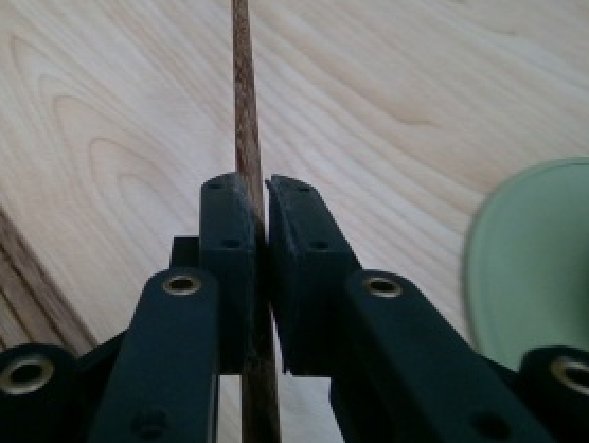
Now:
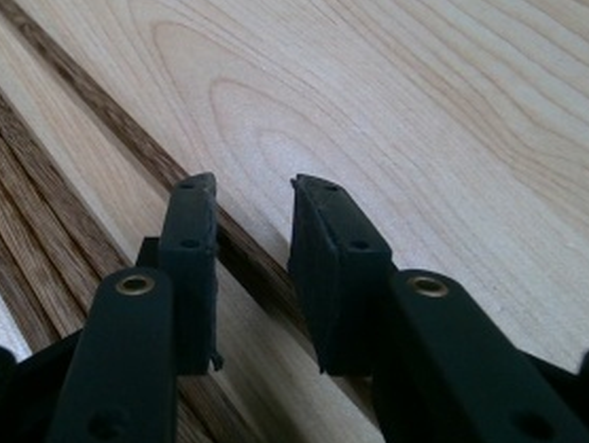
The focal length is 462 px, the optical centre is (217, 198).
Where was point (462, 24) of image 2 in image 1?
[278, 106]
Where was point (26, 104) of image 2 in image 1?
out of view
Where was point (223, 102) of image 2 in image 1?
[98, 154]
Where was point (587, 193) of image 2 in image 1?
[341, 223]
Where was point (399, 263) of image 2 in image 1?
hidden
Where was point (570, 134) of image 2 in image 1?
[338, 183]
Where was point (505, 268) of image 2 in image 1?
hidden
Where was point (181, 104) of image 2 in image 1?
[67, 155]
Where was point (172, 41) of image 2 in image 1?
[67, 109]
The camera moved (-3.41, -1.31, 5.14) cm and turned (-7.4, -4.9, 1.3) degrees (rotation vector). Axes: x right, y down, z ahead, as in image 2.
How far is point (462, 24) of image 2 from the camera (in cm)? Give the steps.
In image 1: (278, 106)
Lens distortion: small
With the camera's turn undone = (278, 106) rotated by (7.4, 4.9, -1.3) degrees = (319, 38)
Disparity in x = 319 - 462 = -143 px
Pixels from centre = 319 - 217 = 102 px
Depth = (focal length * move right - pixels from centre * move ahead) / disparity = (462 * (-3.41) - 102 * 5.14) / (-143) = (-1575.42 - 524.28) / (-143) = -2099.7 / (-143) = 14.7 cm
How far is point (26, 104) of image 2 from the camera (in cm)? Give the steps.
In image 1: out of view, so can't triangulate
Depth ≈ 13.2 cm
